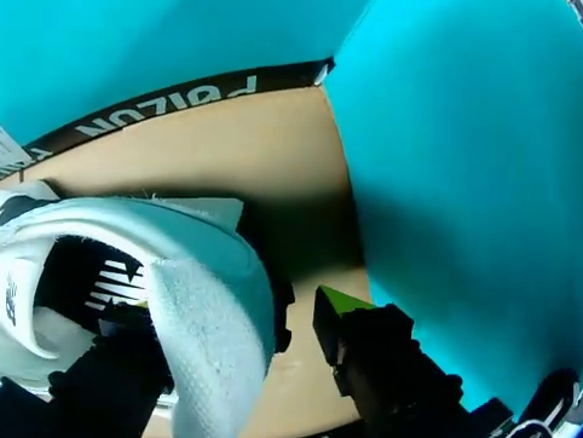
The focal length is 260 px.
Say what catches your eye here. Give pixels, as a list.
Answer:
- white lace-up sneaker (196,311)

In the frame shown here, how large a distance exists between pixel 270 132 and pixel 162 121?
7.0 centimetres

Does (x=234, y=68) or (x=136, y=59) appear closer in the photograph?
(x=136, y=59)

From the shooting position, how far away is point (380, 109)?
101 mm

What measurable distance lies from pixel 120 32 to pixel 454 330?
0.17 metres

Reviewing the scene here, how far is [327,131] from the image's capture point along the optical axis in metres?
0.15

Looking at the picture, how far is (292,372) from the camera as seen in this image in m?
0.16

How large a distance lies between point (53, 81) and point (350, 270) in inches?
7.49

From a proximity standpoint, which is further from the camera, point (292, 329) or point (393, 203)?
point (292, 329)

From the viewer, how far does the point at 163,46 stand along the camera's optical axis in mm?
73

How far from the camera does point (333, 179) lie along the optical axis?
0.16 metres

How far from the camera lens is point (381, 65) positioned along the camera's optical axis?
87 millimetres

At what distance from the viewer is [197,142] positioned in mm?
144

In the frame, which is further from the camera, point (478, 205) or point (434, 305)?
point (434, 305)

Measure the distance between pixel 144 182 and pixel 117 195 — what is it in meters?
0.02

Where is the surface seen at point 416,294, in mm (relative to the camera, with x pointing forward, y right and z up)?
(106, 59, -36)

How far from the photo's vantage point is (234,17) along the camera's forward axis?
6.9 centimetres

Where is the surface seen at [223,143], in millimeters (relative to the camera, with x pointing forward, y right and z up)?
(146, -41, 46)
